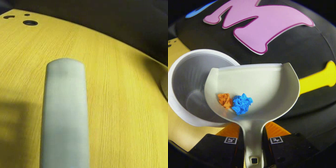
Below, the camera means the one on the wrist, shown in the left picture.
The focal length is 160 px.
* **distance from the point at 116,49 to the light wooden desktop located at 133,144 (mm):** 372
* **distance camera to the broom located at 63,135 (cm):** 10.2
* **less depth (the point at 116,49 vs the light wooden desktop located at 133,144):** light wooden desktop located at 133,144
